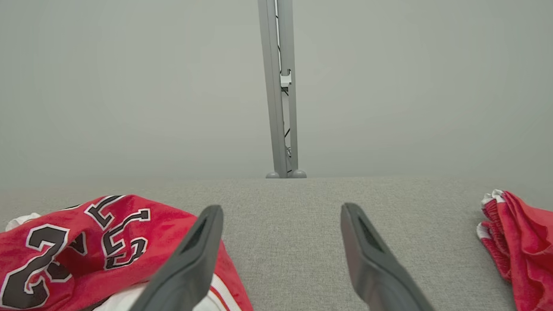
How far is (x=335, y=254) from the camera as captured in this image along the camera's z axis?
0.305 metres

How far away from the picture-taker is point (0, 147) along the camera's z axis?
33.64 inches

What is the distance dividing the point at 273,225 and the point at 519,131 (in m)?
0.694

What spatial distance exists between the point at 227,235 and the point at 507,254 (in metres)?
0.294

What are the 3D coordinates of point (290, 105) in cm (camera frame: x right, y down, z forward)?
(3.3, -12.2, 74.6)

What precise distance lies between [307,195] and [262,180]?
0.098 metres

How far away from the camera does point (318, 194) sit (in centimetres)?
43.5

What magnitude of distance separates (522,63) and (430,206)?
0.494m

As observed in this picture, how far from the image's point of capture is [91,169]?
858 millimetres

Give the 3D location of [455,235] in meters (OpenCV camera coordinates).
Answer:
(0.206, 0.092, 0.327)

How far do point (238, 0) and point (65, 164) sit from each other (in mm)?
677

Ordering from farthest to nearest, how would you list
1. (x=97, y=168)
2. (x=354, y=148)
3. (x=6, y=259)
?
(x=97, y=168)
(x=354, y=148)
(x=6, y=259)

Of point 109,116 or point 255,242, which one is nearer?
point 255,242

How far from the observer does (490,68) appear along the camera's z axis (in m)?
0.657

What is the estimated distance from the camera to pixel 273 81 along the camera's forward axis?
0.721 metres

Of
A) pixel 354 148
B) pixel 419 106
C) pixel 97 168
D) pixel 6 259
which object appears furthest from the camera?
pixel 97 168

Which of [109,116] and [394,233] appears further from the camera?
[109,116]

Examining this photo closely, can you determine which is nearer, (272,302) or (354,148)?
(272,302)

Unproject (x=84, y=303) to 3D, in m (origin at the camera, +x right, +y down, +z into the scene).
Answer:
(-0.171, 0.131, 0.245)

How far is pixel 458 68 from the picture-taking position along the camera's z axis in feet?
2.190

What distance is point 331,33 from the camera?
671 millimetres

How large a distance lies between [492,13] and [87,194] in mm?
851

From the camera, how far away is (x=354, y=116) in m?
0.737
